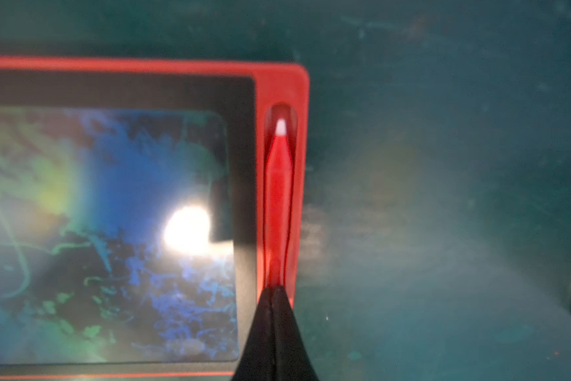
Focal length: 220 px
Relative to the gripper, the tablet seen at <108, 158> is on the left.
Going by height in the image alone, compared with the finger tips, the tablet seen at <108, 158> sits higher.
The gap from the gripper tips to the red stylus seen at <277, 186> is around 0.052 m.
